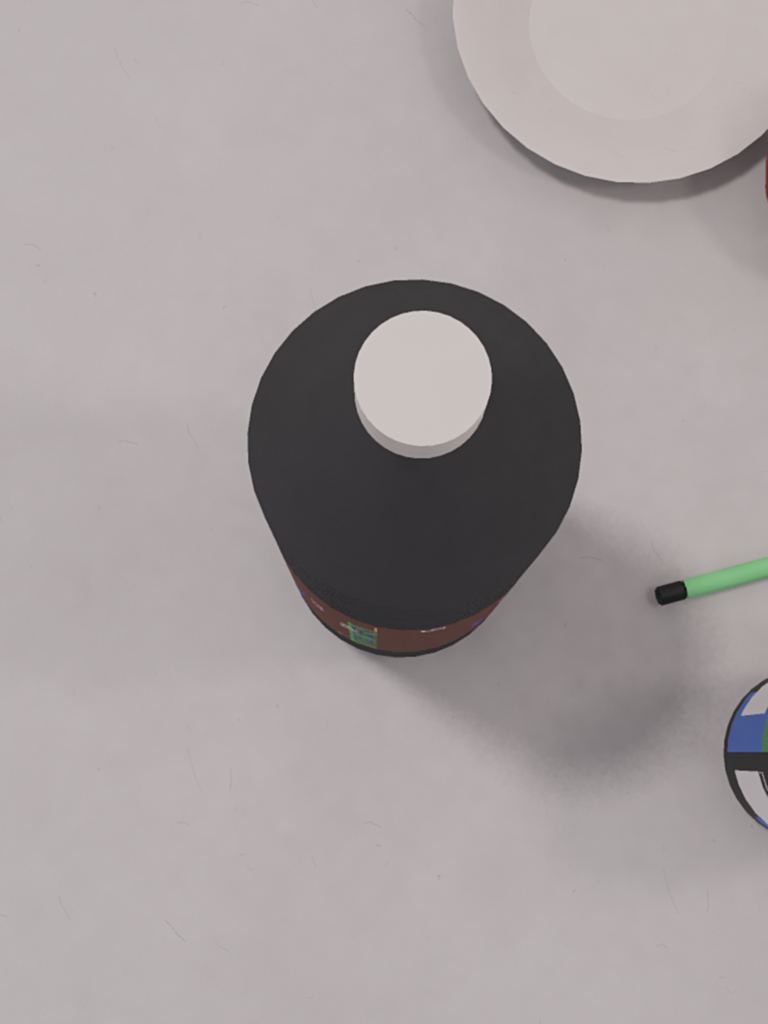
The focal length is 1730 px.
The distance from the camera to point (321,623) is 68.0 cm.
The bottle located at (412,460) has a depth from the camera of 39.4 cm.
Seen from the camera, point (340,762) lies at a depth of 67.4 cm.
The bottle located at (412,460) and point (321,623) sit about 29.4 cm from each other.
Point (730,420) appears at a camera distance of 69.3 cm.
Taking depth into account, point (766,7) and point (730,420) are 16.9 cm apart.
